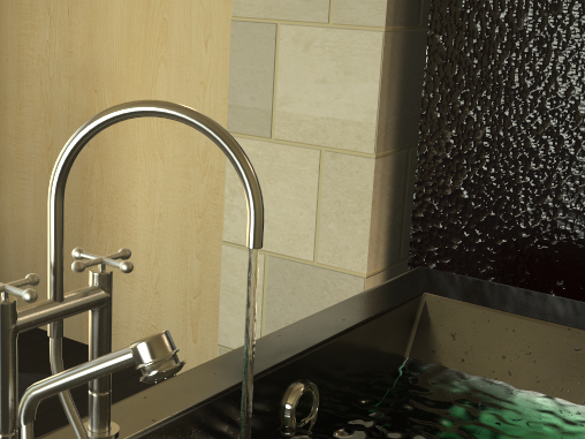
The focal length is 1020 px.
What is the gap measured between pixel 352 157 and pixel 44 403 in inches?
52.6

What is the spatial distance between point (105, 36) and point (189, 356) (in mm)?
1118

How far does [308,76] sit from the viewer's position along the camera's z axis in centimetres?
262

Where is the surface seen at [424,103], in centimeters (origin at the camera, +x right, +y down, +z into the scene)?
(31, -28, 247)

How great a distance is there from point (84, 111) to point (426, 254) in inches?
59.5

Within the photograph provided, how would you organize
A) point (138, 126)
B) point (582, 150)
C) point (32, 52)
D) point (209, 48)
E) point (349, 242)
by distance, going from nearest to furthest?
point (582, 150)
point (349, 242)
point (209, 48)
point (138, 126)
point (32, 52)

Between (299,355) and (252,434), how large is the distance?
0.16 metres

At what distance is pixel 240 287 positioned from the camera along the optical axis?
2851 millimetres

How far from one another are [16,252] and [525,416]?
2530 millimetres

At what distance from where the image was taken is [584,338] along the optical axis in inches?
74.0

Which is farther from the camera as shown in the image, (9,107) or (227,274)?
(9,107)

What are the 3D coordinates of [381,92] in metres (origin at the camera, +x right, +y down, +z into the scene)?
(0.22, -0.31, 2.52)

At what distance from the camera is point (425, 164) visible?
8.18 feet

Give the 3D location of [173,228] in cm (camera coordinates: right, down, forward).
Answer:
(-40, 3, 338)

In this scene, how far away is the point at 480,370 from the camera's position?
1946 millimetres

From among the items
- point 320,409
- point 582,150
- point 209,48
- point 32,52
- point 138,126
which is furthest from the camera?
point 32,52

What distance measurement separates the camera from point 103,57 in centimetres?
343

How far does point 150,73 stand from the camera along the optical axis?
3.33m

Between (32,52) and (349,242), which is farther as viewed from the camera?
(32,52)

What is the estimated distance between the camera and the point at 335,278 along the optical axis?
2671 millimetres

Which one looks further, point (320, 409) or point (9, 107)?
point (9, 107)

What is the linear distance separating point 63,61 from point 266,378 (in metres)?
2.23

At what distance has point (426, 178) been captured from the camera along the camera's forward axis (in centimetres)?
250
